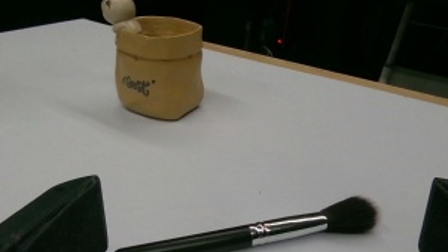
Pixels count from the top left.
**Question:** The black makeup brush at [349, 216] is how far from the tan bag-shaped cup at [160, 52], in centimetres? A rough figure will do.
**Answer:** roughly 20 centimetres

